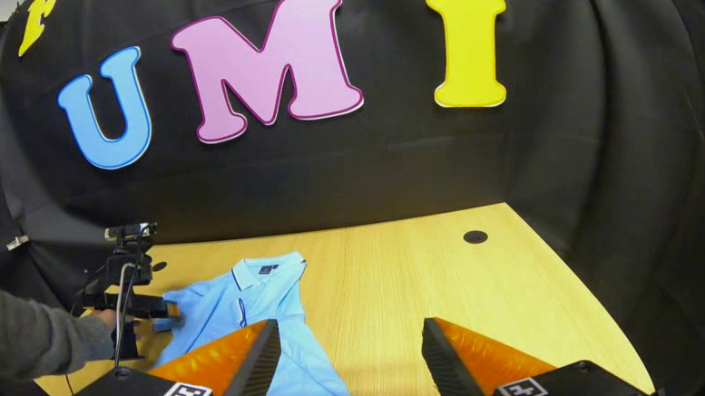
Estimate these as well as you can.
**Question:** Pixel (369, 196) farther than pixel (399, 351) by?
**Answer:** 34.4 cm

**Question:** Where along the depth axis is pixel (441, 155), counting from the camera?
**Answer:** 62.9 cm

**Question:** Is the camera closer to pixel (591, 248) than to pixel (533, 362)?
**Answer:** No

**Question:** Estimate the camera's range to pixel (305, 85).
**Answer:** 53.5 cm

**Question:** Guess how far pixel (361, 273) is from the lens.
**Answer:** 54.1 cm

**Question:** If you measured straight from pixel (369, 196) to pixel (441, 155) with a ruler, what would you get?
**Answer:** 19.9 cm

